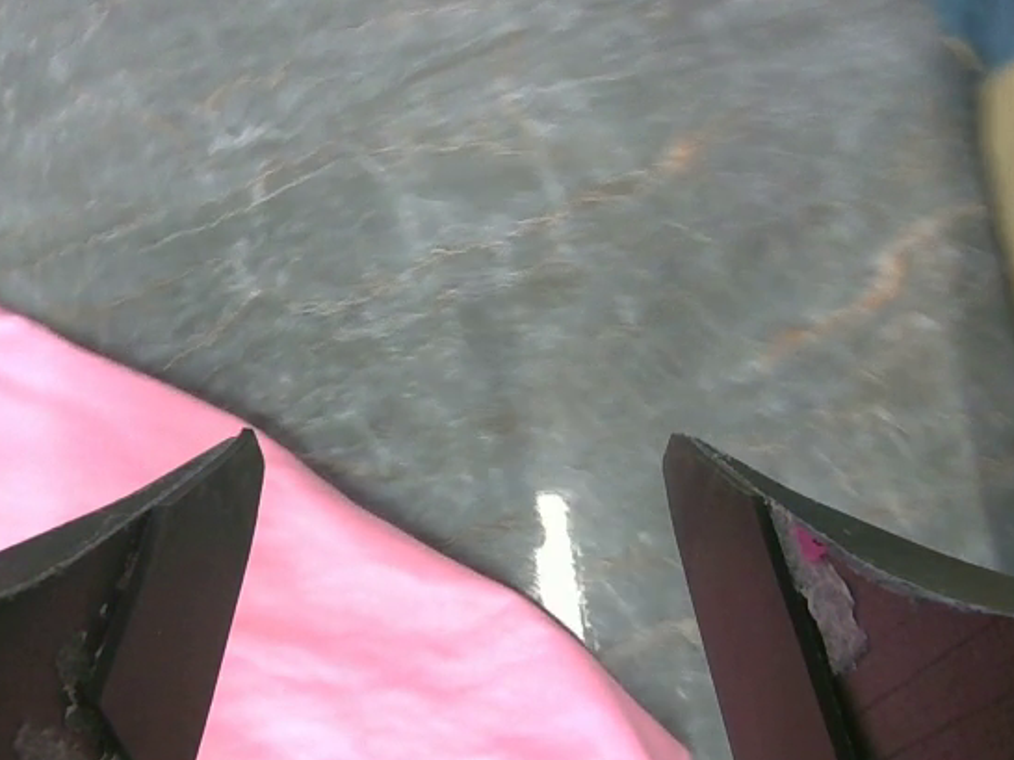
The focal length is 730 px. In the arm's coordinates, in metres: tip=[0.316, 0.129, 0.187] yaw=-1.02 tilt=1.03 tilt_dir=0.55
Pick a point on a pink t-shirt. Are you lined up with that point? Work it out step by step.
Pink t-shirt: pixel (344, 666)
Where the gripper would land if lowered vertically: (464, 464)
Offset right in the picture: about -0.048 m
Offset up in the picture: about -0.078 m
Picture right, in the arm's axes = (cos(yaw), sin(yaw)) = (cos(-1.02), sin(-1.02)) = (0.523, -0.852)
Picture up, in the arm's axes = (-sin(yaw), cos(yaw)) = (0.852, 0.523)
Move = offset right * picture right + offset up * picture up = -0.048 * (0.523, -0.852) + (-0.078) * (0.852, 0.523) = (-0.092, 0.000) m
Target = tip + move = (0.316, 0.129) + (-0.092, 0.000) = (0.224, 0.129) m
Length of the move = sqrt((-0.092)^2 + 0.000^2) = 0.092 m
Lined up (within 0.02 m)? 0.092 >= 0.02, so no
